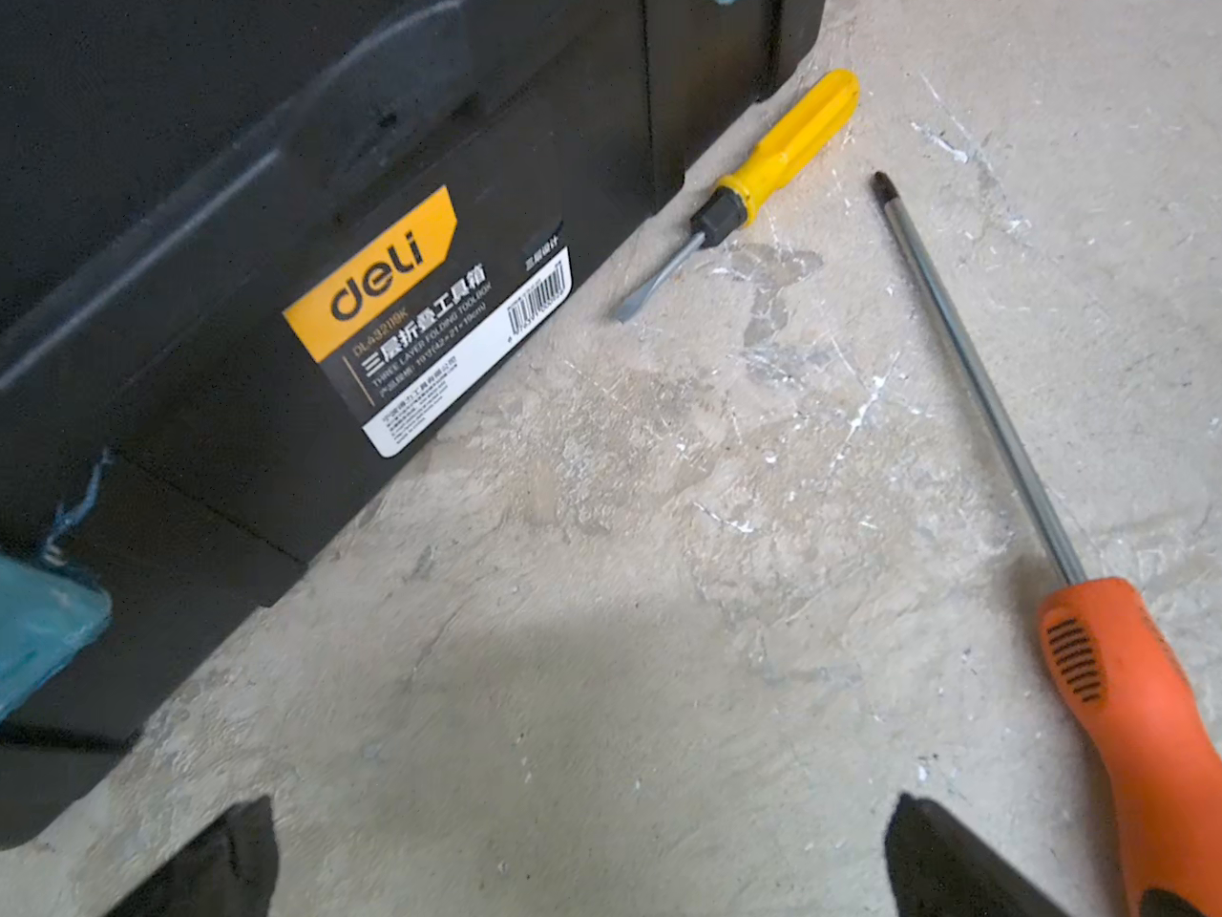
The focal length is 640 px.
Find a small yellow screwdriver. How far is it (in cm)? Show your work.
Pixel: (814, 121)
Edges: (619, 318), (856, 78)
Apparent span = sqrt((856 - 619)**2 + (318 - 78)**2) = 337 px
Physical span ~ 12.7 cm
Distance from the camera = focal length * physical span / apparent span = 640 * 12.7 / 337 = 24.1 cm
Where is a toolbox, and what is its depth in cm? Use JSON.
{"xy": [139, 205], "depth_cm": 11.1}
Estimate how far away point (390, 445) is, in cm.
19.8
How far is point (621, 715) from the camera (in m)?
0.176
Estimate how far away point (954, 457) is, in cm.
19.0
